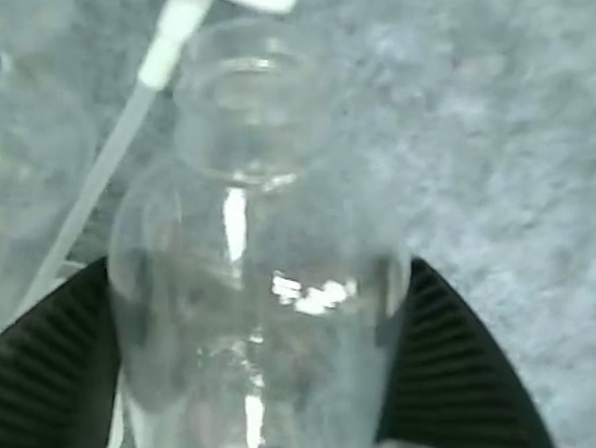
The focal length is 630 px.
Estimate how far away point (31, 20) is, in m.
0.097
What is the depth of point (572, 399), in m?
0.139
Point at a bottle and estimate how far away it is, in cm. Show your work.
Pixel: (258, 274)
Endpoints: (109, 251), (395, 249)
Apparent size = sqrt((395 - 109)**2 + (251 - 249)**2) = 286 px
Physical size ~ 5.1 cm
Distance = focal length * physical size / apparent size = 630 * 5.1 / 286 = 11.2 cm
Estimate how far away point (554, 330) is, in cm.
12.8
